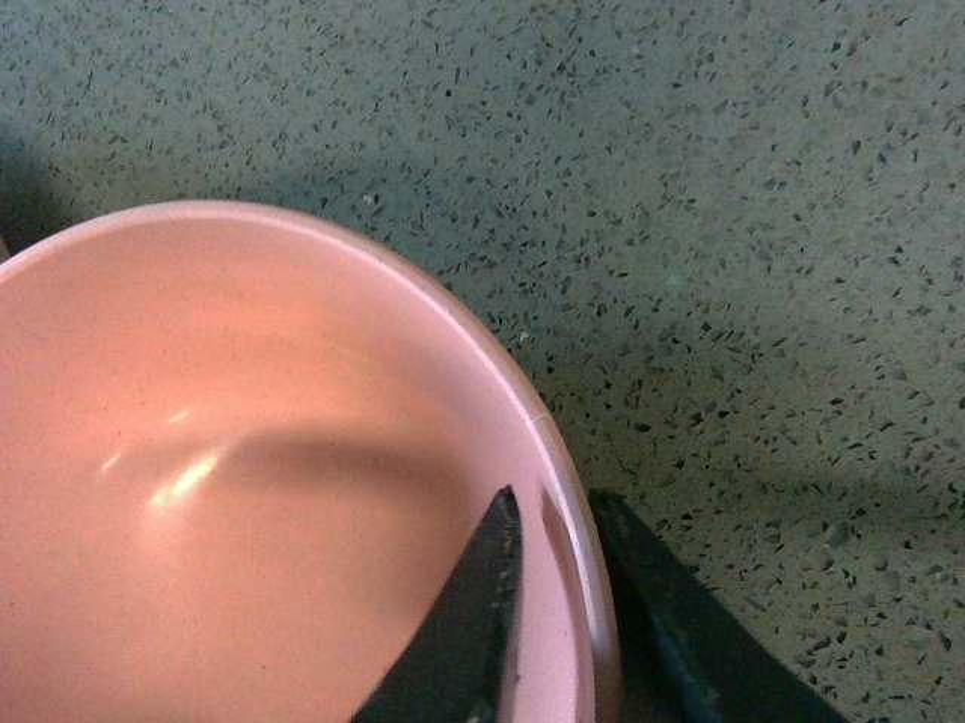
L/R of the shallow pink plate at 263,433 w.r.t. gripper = left
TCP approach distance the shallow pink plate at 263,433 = 3.5 centimetres
